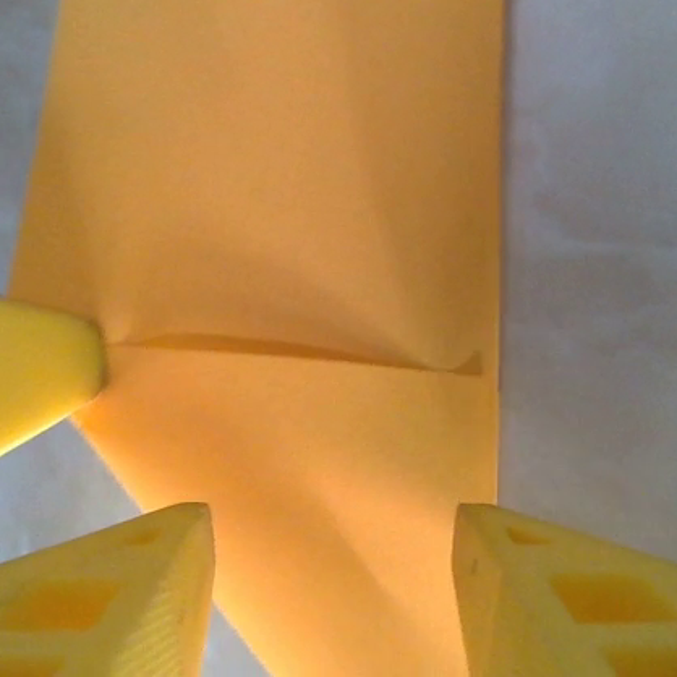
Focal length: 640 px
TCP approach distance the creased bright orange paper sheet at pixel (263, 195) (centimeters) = 5
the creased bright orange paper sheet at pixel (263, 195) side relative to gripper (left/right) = left
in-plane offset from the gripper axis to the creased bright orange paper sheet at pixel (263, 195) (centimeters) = left: 1; up: 4
